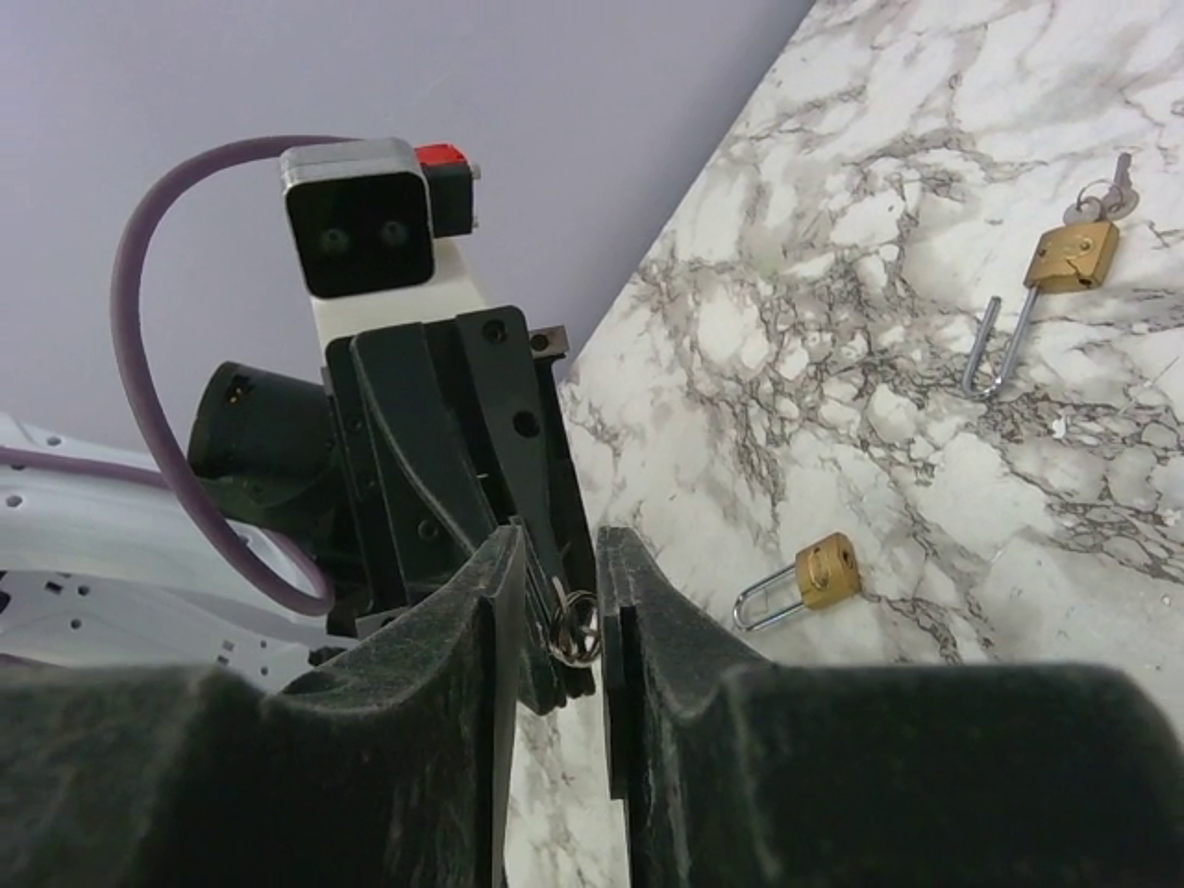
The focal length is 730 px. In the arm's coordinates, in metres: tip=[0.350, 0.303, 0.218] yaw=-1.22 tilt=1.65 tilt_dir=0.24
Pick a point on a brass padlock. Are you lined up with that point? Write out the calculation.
Brass padlock: at (1075, 254)
Spot straight below the gripper: (1048, 781)
Error right in the image: about 0.110 m
Error up in the image: about 0.175 m
Image right, in the arm's axes = (cos(yaw), sin(yaw)) = (cos(-1.22), sin(-1.22)) = (0.344, -0.939)
Image up, in the arm's axes = (-sin(yaw), cos(yaw)) = (0.939, 0.344)
Move = error right * image right + error up * image up = 0.110 * (0.344, -0.939) + 0.175 * (0.939, 0.344) = (0.202, -0.043) m
Target = tip + move = (0.350, 0.303) + (0.202, -0.043) = (0.552, 0.260) m
Distance to move = sqrt(0.202^2 + (-0.043)^2) = 0.207 m
Lined up (within 0.02 m)? 0.207 >= 0.02, so no
